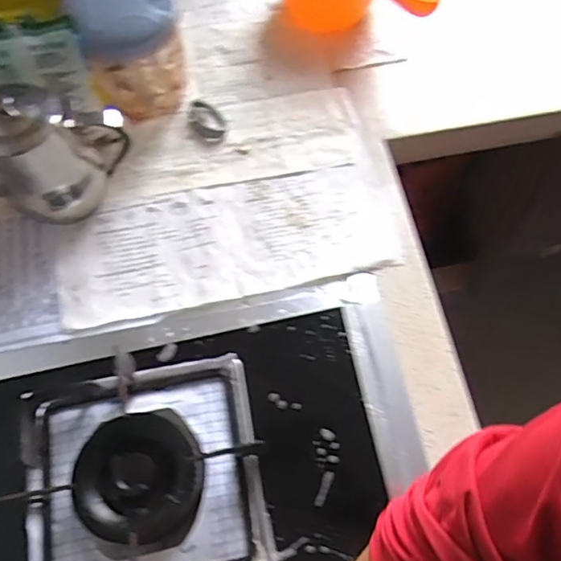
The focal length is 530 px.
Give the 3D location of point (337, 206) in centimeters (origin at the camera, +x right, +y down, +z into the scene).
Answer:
(7.1, -8.6, 63.2)

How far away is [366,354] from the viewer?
544mm

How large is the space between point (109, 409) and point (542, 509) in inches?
15.79

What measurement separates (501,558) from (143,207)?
524 mm

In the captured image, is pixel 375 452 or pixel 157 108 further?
pixel 157 108

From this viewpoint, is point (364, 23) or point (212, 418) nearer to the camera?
point (212, 418)

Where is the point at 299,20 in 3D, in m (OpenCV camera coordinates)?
(0.031, -0.355, 0.756)

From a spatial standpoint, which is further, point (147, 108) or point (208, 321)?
point (147, 108)

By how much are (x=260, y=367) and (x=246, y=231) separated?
169 millimetres

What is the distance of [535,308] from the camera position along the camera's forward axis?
1537mm

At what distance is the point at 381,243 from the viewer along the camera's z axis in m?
0.61

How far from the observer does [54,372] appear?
1.825 feet

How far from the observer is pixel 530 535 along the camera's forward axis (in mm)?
258

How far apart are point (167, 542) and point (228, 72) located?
56.7cm

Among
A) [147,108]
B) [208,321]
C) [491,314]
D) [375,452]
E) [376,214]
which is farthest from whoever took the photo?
[491,314]

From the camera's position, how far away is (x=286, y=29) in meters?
0.75

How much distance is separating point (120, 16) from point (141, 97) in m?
0.11

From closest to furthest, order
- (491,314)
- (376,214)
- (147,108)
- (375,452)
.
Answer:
1. (375,452)
2. (376,214)
3. (147,108)
4. (491,314)

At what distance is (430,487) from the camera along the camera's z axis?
31.3 centimetres

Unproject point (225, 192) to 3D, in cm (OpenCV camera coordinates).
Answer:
(-6.2, -10.2, 64.9)

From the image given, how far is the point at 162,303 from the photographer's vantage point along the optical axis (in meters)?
0.59

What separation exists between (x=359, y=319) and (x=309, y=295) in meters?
0.06

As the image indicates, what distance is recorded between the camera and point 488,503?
0.27m
